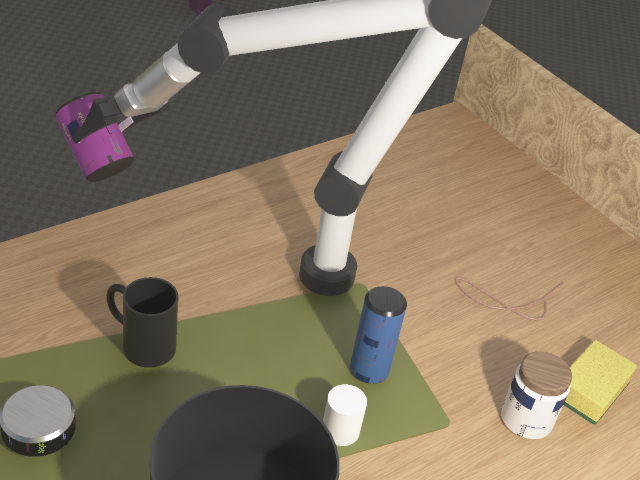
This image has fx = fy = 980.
### Give me the depth of the sponge seen at (597,381).
[A] 1.29 m [B] 4.11 m [C] 0.72 m [D] 2.30 m
[A] 1.29 m

### Depth to the can seen at (96,147), please.
[A] 4.93 m [B] 1.36 m [C] 9.38 m [D] 2.59 m
[B] 1.36 m

### what is distance of the mug seen at (147,331) to the camera
[A] 1.21 m [B] 6.44 m [C] 3.69 m [D] 2.11 m
[A] 1.21 m

### Depth of the point at (492,5) from the viewer?
[A] 3.81 m [B] 2.23 m [C] 0.77 m [D] 1.31 m
[A] 3.81 m

### Work out how far the point at (378,171) is from the camera's viewpoint.
[A] 1.64 m [B] 3.42 m [C] 0.78 m
[A] 1.64 m

### At what distance from the camera does the point at (309,479) appear?
[A] 0.68 m [B] 1.91 m [C] 1.14 m
[C] 1.14 m

### Tell me how far into the scene the point at (501,273) sits, measured from the camera.
[A] 2.08 m [B] 1.48 m [C] 1.06 m
[B] 1.48 m

